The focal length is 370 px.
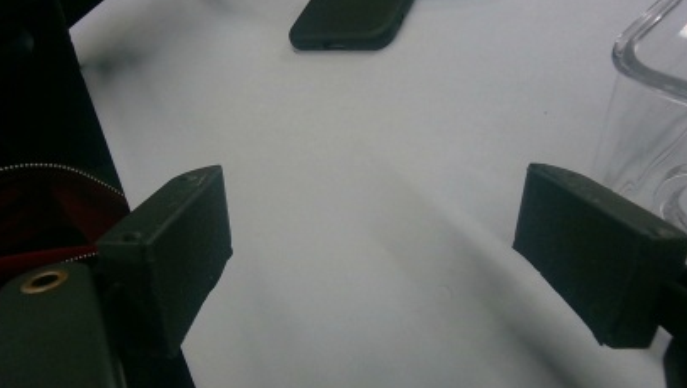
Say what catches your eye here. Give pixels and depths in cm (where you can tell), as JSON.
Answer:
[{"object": "black phone case", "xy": [353, 19], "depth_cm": 22.6}, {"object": "clear plastic tray", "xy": [665, 100]}]

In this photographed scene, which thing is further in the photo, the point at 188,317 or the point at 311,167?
the point at 311,167

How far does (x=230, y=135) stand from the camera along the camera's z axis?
0.230 metres

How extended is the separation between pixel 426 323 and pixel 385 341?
1.6 cm

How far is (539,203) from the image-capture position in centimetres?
8.9

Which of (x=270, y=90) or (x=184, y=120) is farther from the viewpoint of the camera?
(x=184, y=120)

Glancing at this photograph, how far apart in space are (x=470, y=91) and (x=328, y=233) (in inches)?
3.74

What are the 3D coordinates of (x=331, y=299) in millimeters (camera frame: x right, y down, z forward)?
(-5, 42, 147)

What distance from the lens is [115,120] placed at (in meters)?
0.305

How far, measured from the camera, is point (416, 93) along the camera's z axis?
0.187 metres

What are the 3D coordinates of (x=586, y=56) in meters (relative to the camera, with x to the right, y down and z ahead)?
(0.107, -0.060, 0.158)

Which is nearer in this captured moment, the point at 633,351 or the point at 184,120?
the point at 633,351

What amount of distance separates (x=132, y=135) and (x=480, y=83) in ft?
0.818

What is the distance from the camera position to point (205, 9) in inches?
13.91

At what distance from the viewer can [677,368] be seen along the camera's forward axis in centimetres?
6.0

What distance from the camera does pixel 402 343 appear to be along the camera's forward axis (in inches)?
5.06

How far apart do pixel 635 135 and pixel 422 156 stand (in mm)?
79

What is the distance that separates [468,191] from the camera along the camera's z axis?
0.148 metres
